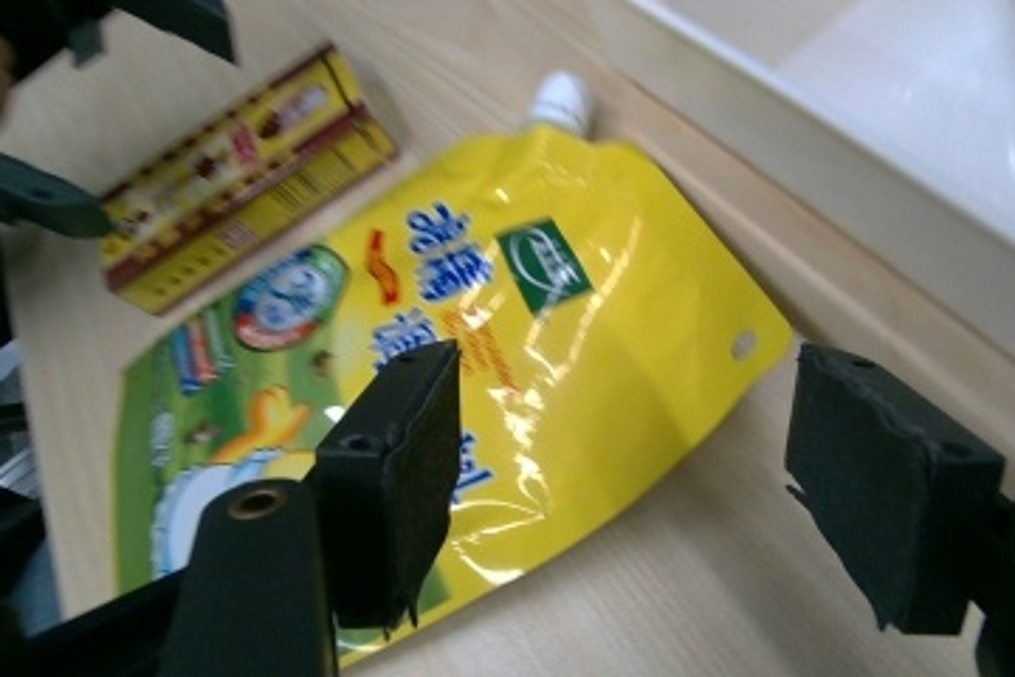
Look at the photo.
**If the robot must leave behind whichever item appears nearer the bottom of the photo, which of the packet located at column 539, row 255 or the little white cap located at column 565, row 102 does it take?**
The little white cap.

**If pixels are streamed from the bottom row upward, does the little white cap located at column 565, row 102 arrive before the packet located at column 539, row 255?**
No.

